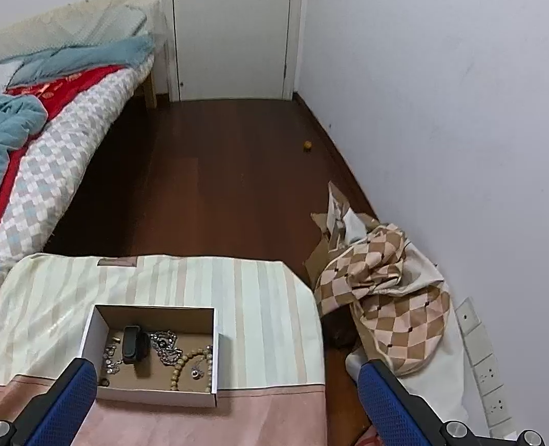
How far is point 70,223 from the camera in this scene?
118.9 cm

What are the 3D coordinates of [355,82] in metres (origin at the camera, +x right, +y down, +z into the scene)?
(0.402, -0.679, 1.385)

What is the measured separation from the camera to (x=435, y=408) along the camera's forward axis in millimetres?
595

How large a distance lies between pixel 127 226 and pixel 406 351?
3.686 feet

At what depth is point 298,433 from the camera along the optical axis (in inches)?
13.79

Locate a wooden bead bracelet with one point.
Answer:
(192, 365)

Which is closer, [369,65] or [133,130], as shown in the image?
[369,65]

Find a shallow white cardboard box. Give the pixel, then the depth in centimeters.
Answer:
(155, 393), 30.9 centimeters

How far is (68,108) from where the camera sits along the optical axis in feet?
3.21

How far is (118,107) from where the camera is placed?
3.853 ft

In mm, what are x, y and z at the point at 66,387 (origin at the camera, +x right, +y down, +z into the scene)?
(-63, 49, 72)

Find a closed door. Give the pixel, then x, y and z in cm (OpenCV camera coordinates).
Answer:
[234,11], at (-20.5, -149.3, 183.4)

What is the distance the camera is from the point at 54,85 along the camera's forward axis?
1.25 metres

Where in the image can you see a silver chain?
(165, 346)

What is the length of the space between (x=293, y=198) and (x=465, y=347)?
38.47 inches

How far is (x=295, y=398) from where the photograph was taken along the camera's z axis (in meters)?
0.39

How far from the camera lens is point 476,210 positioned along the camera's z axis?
28.54 inches

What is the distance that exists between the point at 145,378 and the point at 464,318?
2.646ft

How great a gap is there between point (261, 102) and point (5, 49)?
2039 millimetres

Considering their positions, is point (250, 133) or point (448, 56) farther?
point (250, 133)

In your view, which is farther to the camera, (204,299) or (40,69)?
(40,69)
